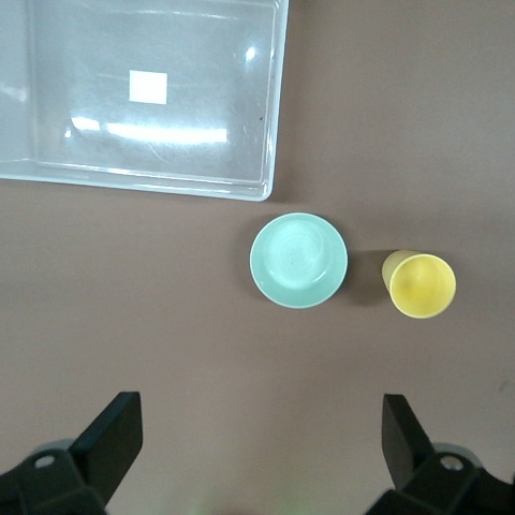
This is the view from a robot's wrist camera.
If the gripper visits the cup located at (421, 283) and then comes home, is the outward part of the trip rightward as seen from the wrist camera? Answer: yes
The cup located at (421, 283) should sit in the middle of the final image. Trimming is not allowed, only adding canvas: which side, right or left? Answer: right
